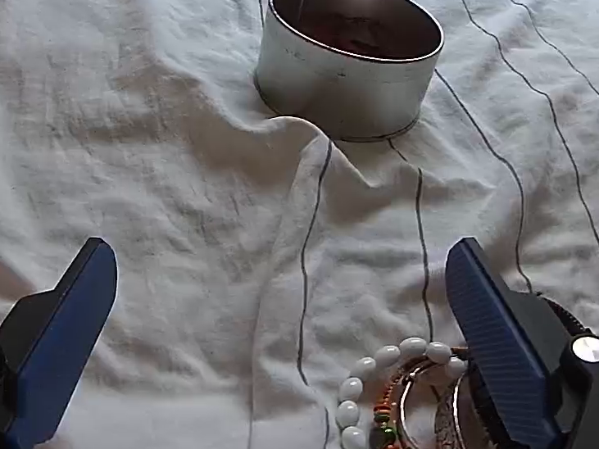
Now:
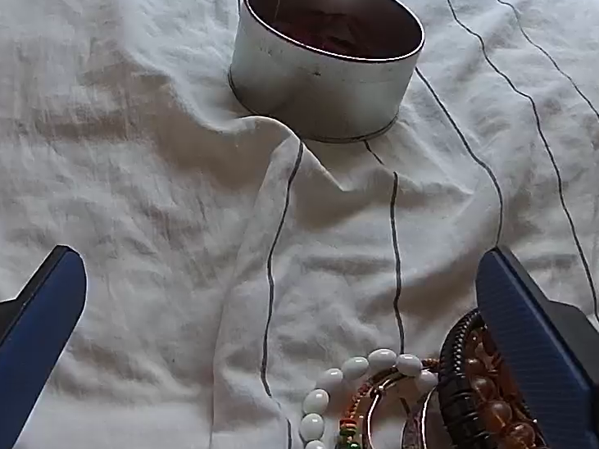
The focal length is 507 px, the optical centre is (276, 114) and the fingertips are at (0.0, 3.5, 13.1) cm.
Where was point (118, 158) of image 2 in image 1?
[152, 159]
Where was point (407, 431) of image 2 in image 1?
[440, 415]
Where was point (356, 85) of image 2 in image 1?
[380, 85]
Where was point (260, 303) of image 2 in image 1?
[295, 295]
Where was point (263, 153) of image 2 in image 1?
[293, 152]
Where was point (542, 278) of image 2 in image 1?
[560, 268]
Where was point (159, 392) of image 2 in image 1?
[199, 384]
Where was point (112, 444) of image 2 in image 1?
[155, 434]
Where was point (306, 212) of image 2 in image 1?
[336, 207]
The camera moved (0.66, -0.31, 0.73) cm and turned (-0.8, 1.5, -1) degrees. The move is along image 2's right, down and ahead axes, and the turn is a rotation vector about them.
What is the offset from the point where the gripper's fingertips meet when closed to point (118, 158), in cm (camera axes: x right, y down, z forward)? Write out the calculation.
In image 1: (152, 159)
Lens distortion: too large to triangulate
Depth by eye ≈ 20.4 cm
Right of the camera ≈ -6.6 cm
Down from the camera ≈ 1.8 cm
From the fingertips = (right, down, depth) - fingertips = (-6.6, 1.8, 20.4) - (0.0, 3.5, 13.1) = (-6.6, -1.7, 7.3) cm
Between the fingers? no
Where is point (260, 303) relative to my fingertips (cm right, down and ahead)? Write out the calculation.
In image 1: (295, 295)
Lens distortion: small
With the camera's turn undone = (295, 295) rotated by (0.8, -1.5, 1) degrees = (279, 287)
Disparity in x = 279 - 260 = 19 px
Pixels from centre = 279 - 276 = 3 px
Depth = (focal length · move right - pixels from centre · move ahead) / disparity = (507 · 0.66 - 3 · 0.73) / 19 = (334.62 - 2.19) / 19 = 332.43 / 19 = 17.5 cm
Right of the camera ≈ -0.6 cm
Down from the camera ≈ 6.9 cm
From the fingertips = (right, down, depth) - fingertips = (-0.6, 6.9, 17.5) - (0.0, 3.5, 13.1) = (-0.6, 3.4, 4.4) cm
Between the fingers? no
